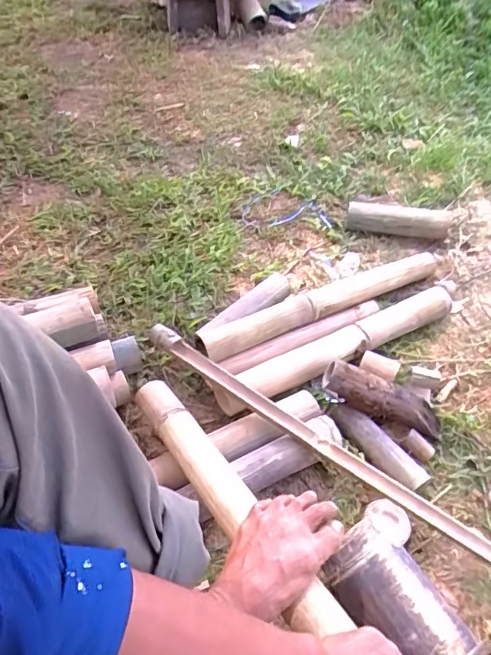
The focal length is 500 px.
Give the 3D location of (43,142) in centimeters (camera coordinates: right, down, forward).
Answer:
(-55.2, -50.6, 136.6)

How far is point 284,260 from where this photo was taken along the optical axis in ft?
3.820

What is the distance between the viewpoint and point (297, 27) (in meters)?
2.021

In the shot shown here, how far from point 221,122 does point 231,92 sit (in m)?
0.219

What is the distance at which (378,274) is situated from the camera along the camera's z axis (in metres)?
1.042

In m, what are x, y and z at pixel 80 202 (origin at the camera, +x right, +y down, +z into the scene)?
(-0.396, -0.300, 1.197)

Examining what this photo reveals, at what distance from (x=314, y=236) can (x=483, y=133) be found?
0.701 metres

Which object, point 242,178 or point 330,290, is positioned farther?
point 242,178

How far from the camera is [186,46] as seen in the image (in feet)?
5.983

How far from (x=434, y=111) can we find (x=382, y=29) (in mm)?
588

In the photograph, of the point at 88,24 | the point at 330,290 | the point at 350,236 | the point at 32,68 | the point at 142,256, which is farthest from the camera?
the point at 88,24

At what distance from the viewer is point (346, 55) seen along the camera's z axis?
1796 millimetres

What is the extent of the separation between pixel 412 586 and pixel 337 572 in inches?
3.60

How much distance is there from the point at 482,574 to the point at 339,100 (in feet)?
4.532

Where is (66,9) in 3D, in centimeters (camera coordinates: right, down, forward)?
(-71.0, -126.5, 198.7)

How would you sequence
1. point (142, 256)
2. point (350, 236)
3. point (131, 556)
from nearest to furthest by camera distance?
point (131, 556), point (142, 256), point (350, 236)

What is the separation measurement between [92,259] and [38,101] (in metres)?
0.779

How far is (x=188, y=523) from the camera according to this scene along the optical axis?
17.00 inches

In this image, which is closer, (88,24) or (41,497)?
(41,497)

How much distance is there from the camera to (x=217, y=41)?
1.849 meters

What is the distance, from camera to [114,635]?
1.028 ft

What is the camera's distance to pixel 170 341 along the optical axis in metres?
0.850

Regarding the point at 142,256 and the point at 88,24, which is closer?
the point at 142,256
